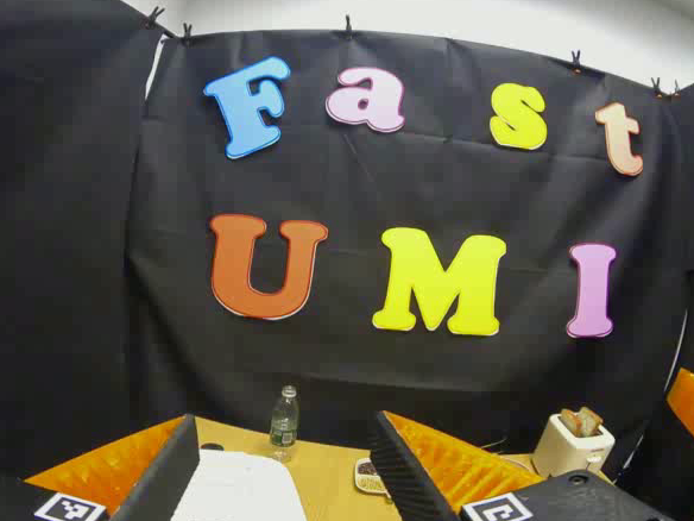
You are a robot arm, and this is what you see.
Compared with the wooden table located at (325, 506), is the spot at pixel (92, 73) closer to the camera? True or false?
False.

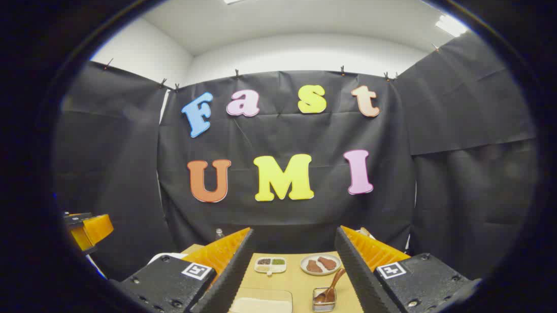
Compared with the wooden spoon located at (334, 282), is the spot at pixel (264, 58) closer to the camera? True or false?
False.

